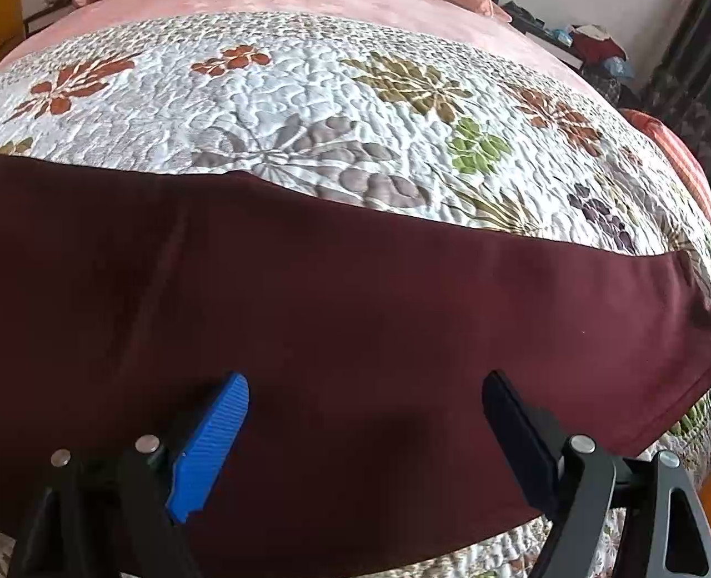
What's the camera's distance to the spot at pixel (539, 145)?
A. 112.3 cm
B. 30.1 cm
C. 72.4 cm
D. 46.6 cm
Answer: B.
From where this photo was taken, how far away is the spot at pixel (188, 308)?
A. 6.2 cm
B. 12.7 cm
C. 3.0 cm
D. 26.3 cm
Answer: B.
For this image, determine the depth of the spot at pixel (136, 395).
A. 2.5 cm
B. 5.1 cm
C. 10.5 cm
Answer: C.
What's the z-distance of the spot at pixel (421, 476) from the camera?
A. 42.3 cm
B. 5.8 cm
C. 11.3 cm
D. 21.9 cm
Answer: C.
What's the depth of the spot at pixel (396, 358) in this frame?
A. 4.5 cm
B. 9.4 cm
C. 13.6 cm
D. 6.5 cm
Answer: C.
